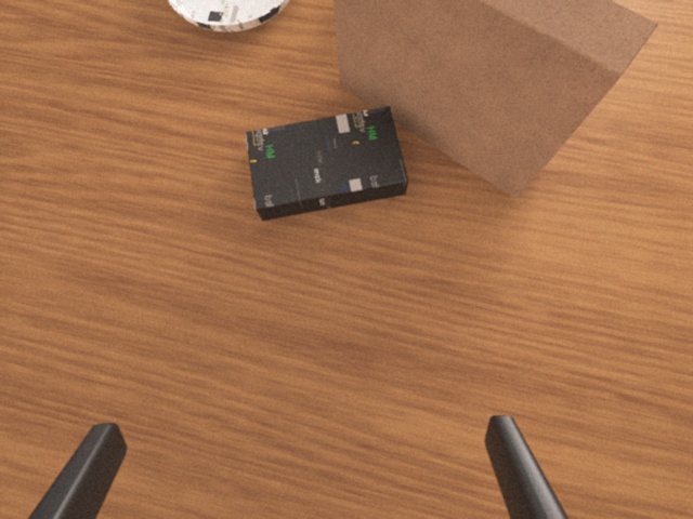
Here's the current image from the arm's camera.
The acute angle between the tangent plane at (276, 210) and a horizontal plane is 89°.
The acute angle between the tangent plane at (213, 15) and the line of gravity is 90°.
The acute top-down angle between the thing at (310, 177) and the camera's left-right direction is 10°.
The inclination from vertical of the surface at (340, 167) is 90°.
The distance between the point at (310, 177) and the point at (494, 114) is 14 centimetres.
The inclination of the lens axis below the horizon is 73°.
